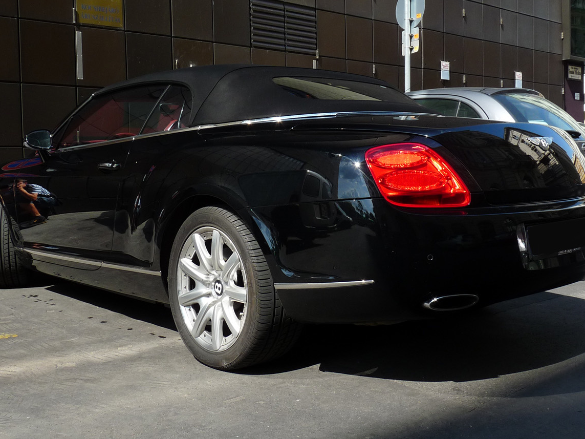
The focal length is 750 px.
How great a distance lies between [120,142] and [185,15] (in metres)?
6.70

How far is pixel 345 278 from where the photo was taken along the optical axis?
282 centimetres

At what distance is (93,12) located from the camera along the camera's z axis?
9221 millimetres

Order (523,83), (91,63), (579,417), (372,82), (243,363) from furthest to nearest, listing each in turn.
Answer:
(523,83)
(91,63)
(372,82)
(243,363)
(579,417)

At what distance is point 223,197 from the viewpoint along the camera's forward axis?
10.3 ft

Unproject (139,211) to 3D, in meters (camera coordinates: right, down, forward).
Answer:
(-0.73, -0.04, 3.61)

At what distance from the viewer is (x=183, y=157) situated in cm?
340

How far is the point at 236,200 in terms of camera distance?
10.2 feet

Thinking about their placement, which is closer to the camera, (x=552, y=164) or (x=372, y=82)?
(x=552, y=164)

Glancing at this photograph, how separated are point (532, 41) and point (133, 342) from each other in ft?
52.5

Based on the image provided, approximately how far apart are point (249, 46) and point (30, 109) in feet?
11.8

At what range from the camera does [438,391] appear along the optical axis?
2980mm

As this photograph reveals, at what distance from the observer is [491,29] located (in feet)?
53.0

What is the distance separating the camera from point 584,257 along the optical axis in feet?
10.6

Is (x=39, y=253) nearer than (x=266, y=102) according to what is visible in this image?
No

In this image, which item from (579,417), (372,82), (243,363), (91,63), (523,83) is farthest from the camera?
(523,83)

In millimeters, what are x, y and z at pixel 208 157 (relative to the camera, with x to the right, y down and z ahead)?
(-366, -273, 3281)

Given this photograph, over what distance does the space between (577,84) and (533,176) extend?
1809cm

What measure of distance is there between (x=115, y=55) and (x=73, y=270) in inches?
227

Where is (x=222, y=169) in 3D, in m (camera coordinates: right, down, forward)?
(-0.29, -0.21, 3.18)

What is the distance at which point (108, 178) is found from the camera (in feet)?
12.8

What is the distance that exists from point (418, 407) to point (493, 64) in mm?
14541
